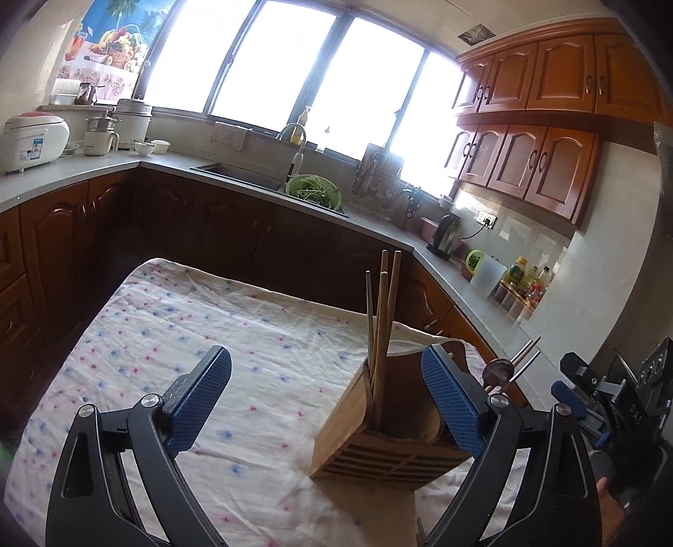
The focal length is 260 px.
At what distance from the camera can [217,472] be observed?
0.608 ft

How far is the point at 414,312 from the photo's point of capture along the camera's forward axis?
1.060 m

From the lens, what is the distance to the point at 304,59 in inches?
53.44

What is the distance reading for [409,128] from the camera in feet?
5.325

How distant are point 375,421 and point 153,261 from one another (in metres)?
0.451

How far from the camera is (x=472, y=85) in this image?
114.1cm

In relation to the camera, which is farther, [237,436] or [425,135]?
[425,135]

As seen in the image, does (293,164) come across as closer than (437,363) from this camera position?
No

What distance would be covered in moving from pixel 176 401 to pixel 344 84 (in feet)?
6.488

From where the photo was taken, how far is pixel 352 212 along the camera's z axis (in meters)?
1.398

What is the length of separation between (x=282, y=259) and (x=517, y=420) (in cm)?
120.0

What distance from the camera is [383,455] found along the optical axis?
0.184m

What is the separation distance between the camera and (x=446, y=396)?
3.35 inches

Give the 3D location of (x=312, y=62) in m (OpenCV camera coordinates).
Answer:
(-0.080, -1.503, 1.374)

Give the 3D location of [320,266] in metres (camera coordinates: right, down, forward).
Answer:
(-0.014, -0.049, 1.248)

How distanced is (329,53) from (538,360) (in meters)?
2.093

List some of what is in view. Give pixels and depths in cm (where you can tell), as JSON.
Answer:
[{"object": "sink", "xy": [240, 175]}, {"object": "cloth", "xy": [177, 337], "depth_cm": 31.7}, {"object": "counter", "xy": [84, 168]}, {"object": "rice cooker", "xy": [32, 141]}, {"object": "green colander", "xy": [313, 192], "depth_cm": 133.8}, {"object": "kettle", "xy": [446, 236], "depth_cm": 126.6}]

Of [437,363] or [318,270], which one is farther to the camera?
[318,270]
